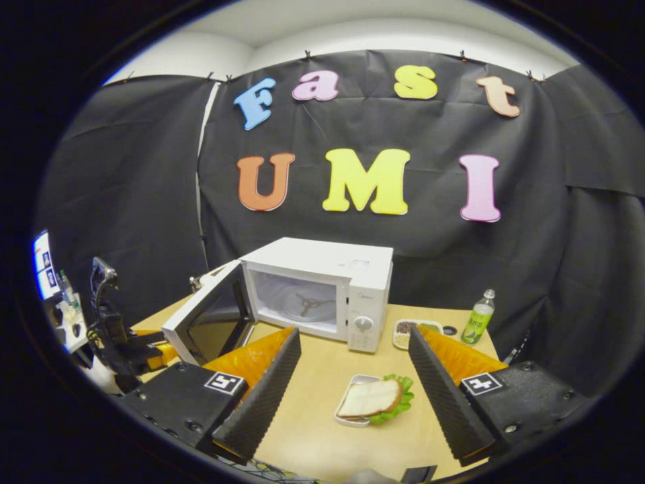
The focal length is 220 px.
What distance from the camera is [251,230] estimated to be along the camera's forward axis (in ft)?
3.507

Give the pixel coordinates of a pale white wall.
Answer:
(347,34)

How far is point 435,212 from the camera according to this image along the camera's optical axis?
737 mm

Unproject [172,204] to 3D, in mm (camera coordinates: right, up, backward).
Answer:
(-735, 209, -842)

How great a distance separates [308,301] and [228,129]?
1124 mm

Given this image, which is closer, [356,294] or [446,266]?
[356,294]

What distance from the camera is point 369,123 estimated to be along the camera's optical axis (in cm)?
77.4

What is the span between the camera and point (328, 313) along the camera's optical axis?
2.026ft

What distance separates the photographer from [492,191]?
2.027 ft

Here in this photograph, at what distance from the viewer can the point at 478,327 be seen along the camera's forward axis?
41.5 cm

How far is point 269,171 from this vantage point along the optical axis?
0.970 metres

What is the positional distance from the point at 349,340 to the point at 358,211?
22.81 inches

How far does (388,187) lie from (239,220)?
0.765 meters

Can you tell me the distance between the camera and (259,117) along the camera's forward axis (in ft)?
2.990

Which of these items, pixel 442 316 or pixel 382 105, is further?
pixel 382 105

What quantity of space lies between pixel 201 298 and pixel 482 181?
977 millimetres

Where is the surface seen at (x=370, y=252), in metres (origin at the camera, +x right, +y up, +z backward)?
(0.148, -0.037, -0.654)

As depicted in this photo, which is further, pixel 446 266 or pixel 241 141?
pixel 241 141
